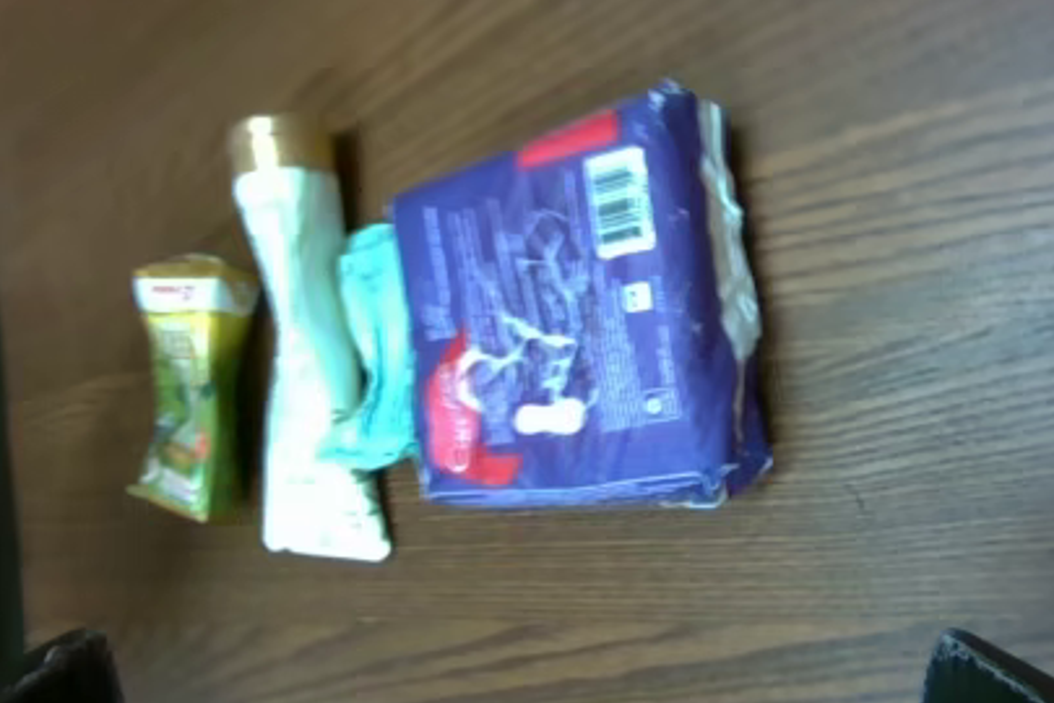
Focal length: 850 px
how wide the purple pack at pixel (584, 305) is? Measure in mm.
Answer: Around 123 millimeters.
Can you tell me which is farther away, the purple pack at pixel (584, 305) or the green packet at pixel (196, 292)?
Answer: The green packet.
